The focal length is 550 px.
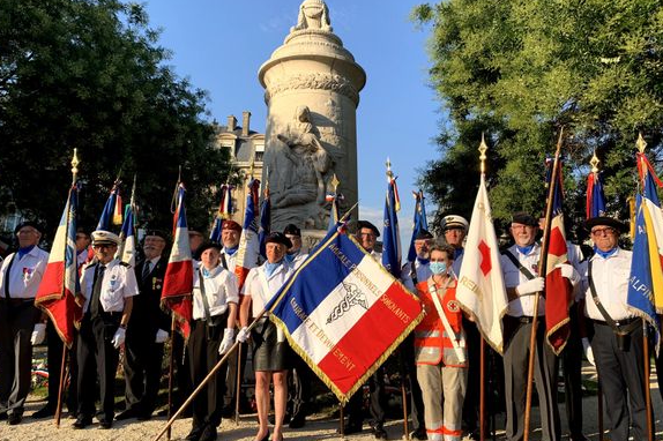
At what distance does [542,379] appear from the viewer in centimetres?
508

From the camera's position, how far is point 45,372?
27.0 ft

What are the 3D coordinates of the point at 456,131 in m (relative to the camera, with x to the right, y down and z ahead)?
(4.35, -3.11, 19.15)

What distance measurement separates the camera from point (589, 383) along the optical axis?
945 cm

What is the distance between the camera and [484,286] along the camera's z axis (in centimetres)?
514

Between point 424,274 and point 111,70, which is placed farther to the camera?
point 111,70

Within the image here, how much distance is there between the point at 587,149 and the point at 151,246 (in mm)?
10720

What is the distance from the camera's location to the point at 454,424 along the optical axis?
4.97m

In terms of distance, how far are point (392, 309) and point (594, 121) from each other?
8815 mm

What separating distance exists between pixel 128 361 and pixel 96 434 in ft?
3.43

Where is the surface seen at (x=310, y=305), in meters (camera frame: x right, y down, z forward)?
(-0.20, 0.80, 5.20)

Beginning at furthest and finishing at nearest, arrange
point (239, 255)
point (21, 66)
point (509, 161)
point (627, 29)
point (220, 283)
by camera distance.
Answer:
1. point (509, 161)
2. point (21, 66)
3. point (627, 29)
4. point (239, 255)
5. point (220, 283)

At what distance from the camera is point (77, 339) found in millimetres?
6362

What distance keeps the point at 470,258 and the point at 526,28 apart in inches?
351

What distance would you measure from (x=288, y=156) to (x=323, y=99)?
1482mm

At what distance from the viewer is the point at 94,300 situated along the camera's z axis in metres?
6.33

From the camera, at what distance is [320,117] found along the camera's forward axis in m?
11.3

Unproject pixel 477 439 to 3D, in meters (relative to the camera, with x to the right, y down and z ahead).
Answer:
(1.52, 2.28, 5.77)

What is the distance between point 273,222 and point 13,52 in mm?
7943

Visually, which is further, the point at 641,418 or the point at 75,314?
the point at 75,314

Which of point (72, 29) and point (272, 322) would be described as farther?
point (72, 29)

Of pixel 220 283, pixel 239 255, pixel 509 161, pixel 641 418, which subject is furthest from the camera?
pixel 509 161

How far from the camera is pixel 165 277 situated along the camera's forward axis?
20.1ft
